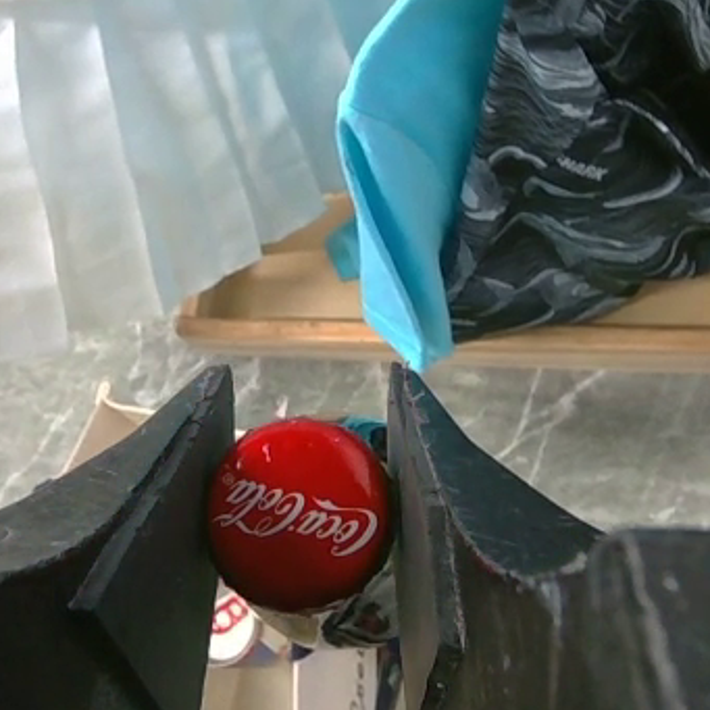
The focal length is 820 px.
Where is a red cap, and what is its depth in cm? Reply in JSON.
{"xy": [300, 513], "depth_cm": 11.6}
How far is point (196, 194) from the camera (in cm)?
55.2
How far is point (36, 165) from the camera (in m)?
0.45
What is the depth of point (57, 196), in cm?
47.8
